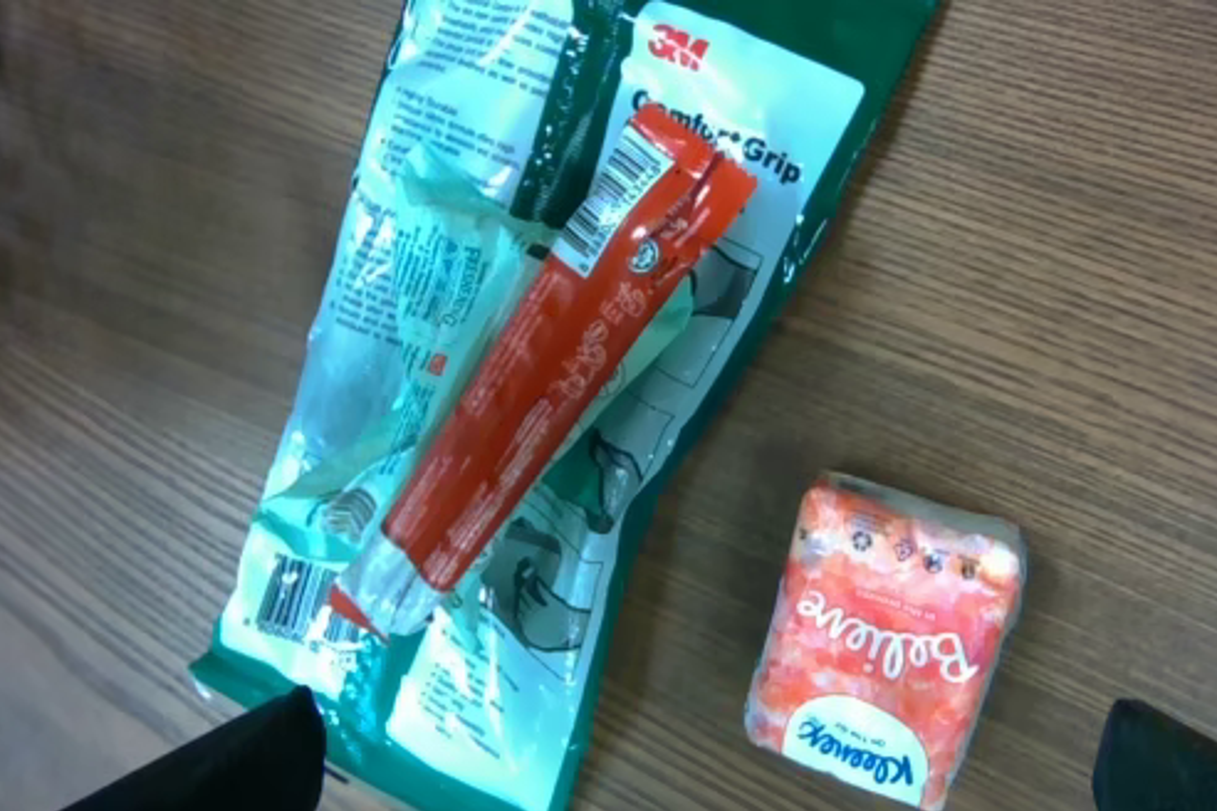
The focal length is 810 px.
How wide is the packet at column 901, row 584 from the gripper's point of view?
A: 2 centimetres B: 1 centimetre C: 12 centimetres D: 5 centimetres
D
